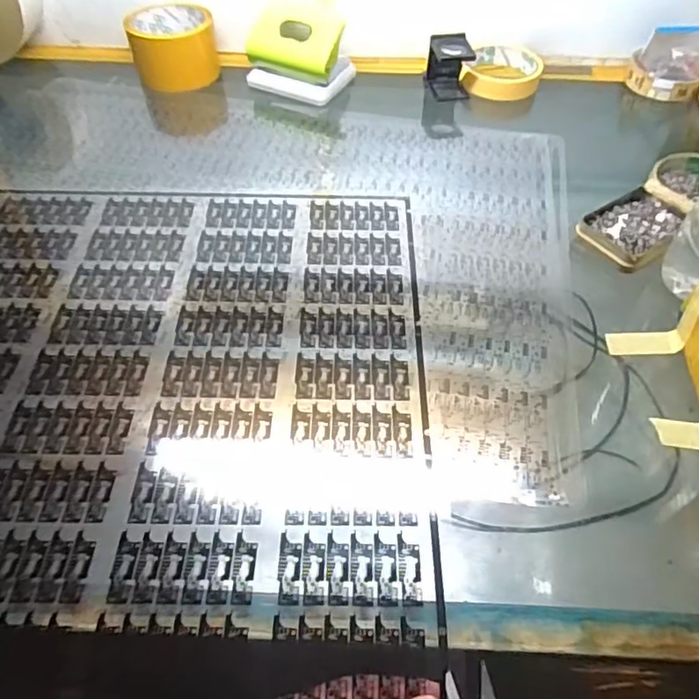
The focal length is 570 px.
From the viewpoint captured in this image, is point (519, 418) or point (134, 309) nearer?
point (519, 418)

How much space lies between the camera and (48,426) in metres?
0.359

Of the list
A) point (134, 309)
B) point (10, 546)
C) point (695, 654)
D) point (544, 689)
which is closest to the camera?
point (695, 654)

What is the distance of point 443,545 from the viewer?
1.547ft

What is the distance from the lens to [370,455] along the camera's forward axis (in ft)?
1.138

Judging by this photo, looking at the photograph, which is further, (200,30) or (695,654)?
(200,30)

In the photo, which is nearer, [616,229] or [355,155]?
[616,229]

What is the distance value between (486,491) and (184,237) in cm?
31.4

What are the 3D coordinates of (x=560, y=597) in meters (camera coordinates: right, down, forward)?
(0.177, 0.209, 0.469)

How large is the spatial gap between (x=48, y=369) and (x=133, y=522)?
13.7 cm

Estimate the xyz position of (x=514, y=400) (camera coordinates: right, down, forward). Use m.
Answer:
(0.109, 0.034, 0.373)

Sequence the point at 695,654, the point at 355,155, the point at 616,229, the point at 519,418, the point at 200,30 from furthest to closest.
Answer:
the point at 200,30 → the point at 355,155 → the point at 616,229 → the point at 519,418 → the point at 695,654

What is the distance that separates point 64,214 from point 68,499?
274 mm

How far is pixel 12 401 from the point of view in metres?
0.372

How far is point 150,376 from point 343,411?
0.133m

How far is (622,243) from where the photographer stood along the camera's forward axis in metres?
0.464

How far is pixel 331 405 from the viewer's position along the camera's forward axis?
14.54 inches

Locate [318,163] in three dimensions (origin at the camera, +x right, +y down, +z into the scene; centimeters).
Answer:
(-2.9, -17.7, 55.0)

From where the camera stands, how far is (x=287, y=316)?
421 millimetres

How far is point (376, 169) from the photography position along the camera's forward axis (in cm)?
54.4

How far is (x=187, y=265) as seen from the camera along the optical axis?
1.485 feet

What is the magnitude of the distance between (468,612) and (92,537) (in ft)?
0.684

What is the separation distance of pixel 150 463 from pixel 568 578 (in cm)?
35.5
